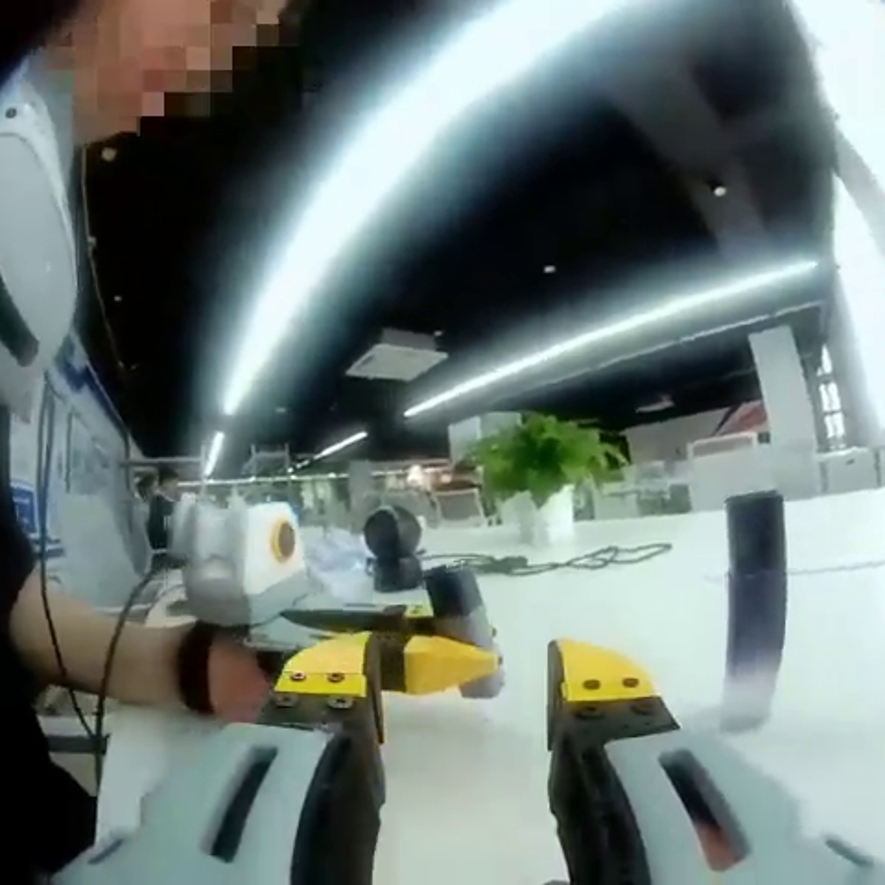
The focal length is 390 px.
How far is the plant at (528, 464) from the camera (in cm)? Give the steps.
Real size: about 29.5 cm
Edges: (486, 484), (598, 432)
Apparent size = sqrt((598 - 486)^2 + (484 - 432)^2) = 123 px
Depth = focal length * real size / apparent size = 390 * 29.5 / 123 = 93.5 cm
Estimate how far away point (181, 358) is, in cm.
314.6
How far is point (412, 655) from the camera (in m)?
0.170
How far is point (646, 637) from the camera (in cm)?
28.3
